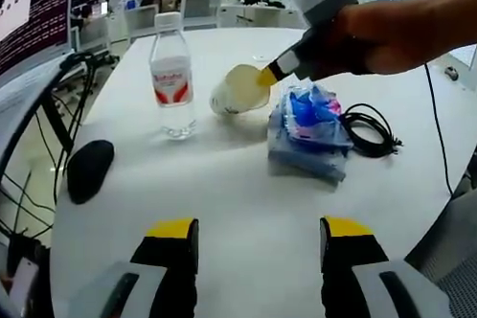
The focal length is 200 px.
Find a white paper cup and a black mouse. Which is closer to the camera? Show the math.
White paper cup: at (238, 95), depth ≈ 27.3 cm
Black mouse: at (88, 164), depth ≈ 19.2 cm
Depths: 19.2 < 27.3
Closer to the camera: black mouse
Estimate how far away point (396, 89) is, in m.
0.540
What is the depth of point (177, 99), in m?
0.239
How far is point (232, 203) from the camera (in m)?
0.209
